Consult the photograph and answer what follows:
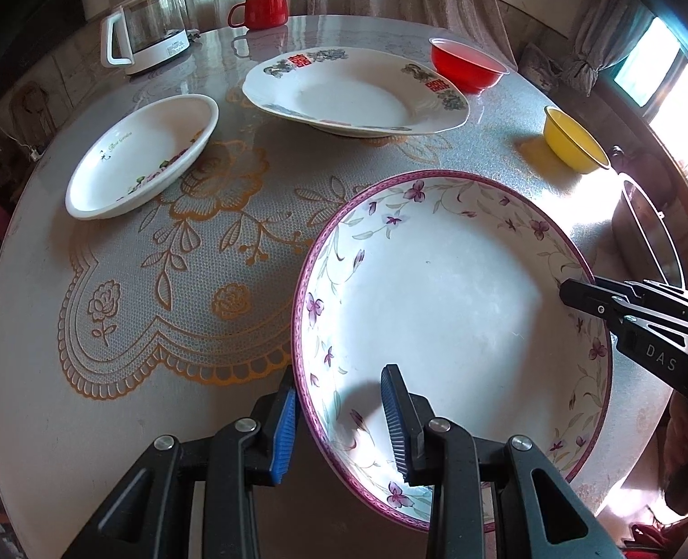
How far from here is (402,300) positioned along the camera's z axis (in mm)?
134

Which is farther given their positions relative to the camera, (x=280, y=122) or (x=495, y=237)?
(x=280, y=122)

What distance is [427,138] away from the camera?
214 millimetres

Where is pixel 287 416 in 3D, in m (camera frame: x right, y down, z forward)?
(-0.018, 0.044, 0.080)

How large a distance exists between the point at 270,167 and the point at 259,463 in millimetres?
178

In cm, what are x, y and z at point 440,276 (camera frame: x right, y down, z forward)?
(5.1, -0.2, 14.2)

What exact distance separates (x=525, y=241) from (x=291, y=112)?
0.18 m

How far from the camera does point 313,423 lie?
0.09 m

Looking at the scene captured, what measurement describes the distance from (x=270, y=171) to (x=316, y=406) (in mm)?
155

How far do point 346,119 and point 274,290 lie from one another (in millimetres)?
159

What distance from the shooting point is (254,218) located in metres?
0.16

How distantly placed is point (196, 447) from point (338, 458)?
0.159 feet

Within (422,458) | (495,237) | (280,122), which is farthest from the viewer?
(280,122)

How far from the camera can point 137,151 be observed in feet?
0.58

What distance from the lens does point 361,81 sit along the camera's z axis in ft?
0.78

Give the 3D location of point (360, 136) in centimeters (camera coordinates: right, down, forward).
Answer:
(1.2, -11.0, 19.3)

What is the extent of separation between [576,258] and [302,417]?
0.20 meters

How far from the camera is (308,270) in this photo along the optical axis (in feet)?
0.37

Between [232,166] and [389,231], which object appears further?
[232,166]

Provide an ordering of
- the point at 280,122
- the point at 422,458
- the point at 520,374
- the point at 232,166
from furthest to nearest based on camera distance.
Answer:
1. the point at 280,122
2. the point at 232,166
3. the point at 520,374
4. the point at 422,458

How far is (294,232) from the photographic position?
0.16 m

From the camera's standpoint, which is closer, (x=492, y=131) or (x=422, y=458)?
(x=422, y=458)

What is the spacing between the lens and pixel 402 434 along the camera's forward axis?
0.237ft
